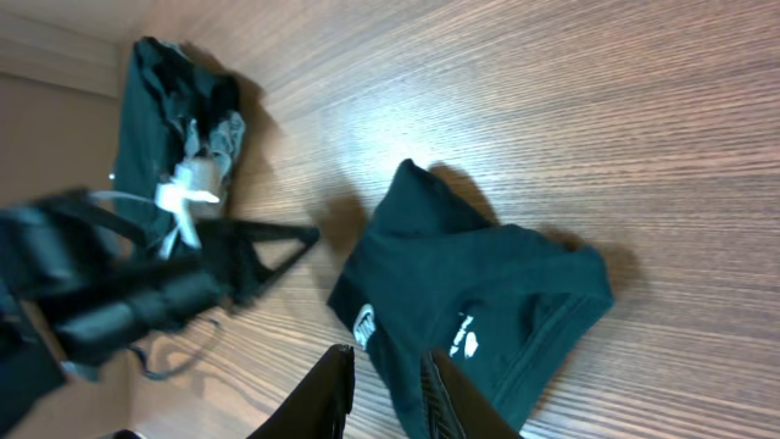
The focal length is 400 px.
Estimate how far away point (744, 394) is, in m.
0.201
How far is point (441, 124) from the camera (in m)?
0.313
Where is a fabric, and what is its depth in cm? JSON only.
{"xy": [456, 284], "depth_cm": 26.8}
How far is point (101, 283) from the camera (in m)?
0.273
